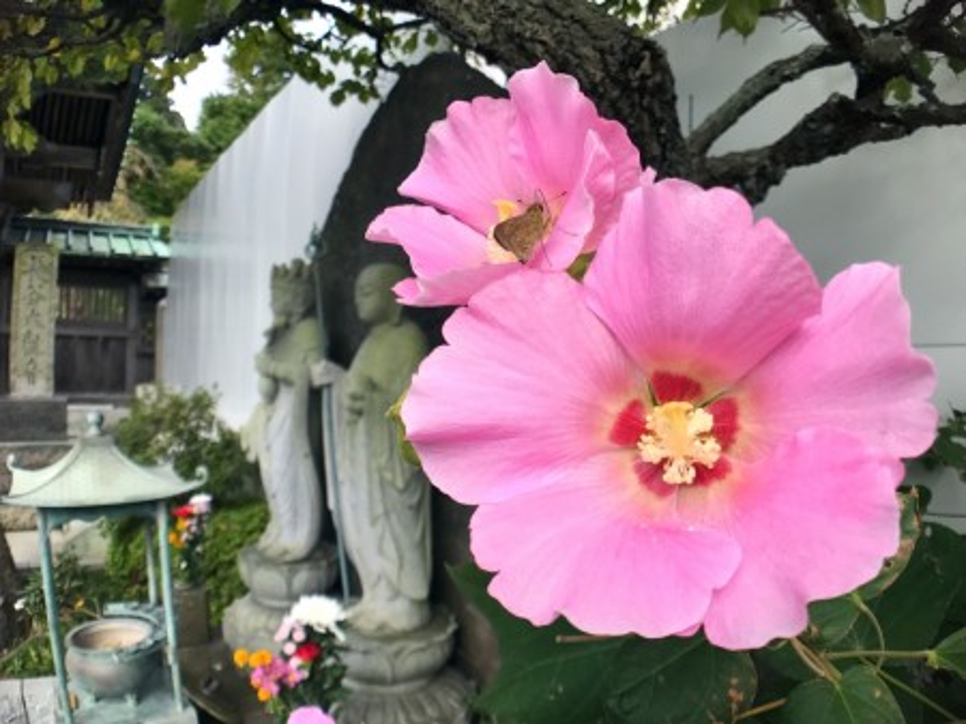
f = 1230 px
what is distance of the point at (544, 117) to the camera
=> 286 mm.
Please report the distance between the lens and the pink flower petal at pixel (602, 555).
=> 275 mm.
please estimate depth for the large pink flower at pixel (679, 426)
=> 281 mm.
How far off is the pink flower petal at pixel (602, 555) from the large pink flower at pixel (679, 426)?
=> 34 mm.
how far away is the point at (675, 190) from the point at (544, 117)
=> 36 mm.
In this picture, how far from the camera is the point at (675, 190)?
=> 277 mm.
